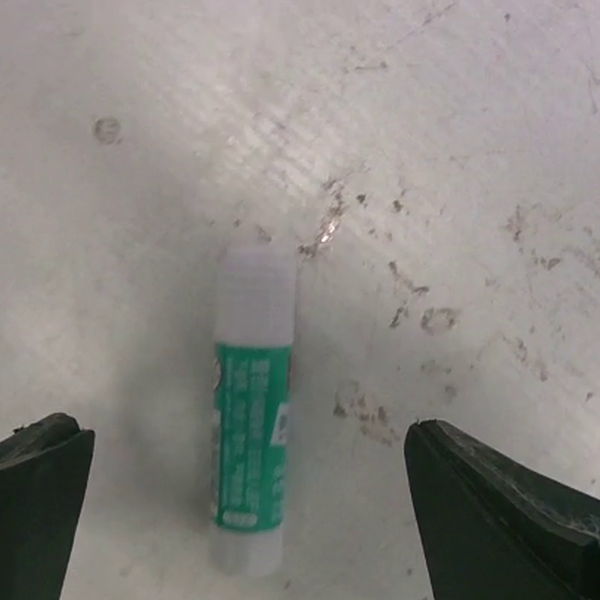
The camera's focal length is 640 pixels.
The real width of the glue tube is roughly 0.018 metres.
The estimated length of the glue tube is 0.086 metres.
